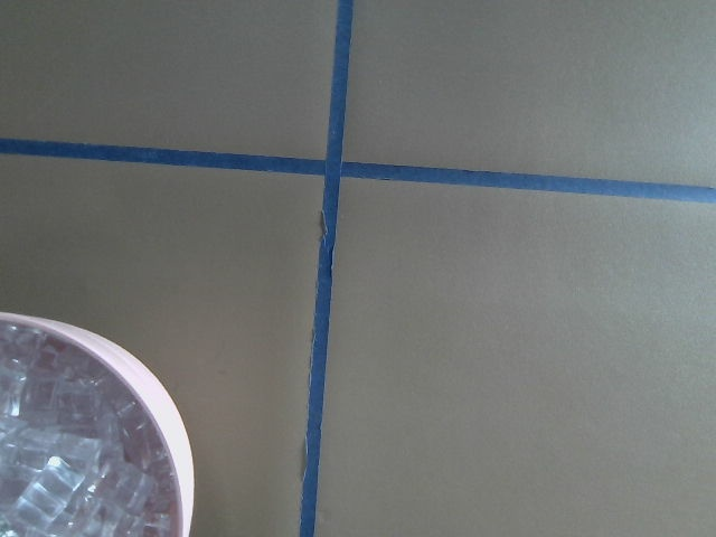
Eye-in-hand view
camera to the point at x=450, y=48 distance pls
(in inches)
13.3 in
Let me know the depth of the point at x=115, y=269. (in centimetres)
34.1 cm
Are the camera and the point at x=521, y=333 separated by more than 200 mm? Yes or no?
yes
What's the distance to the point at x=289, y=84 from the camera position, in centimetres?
33.8 cm
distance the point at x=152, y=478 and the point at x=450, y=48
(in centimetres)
32.0 cm
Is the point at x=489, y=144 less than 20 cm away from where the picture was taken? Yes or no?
no
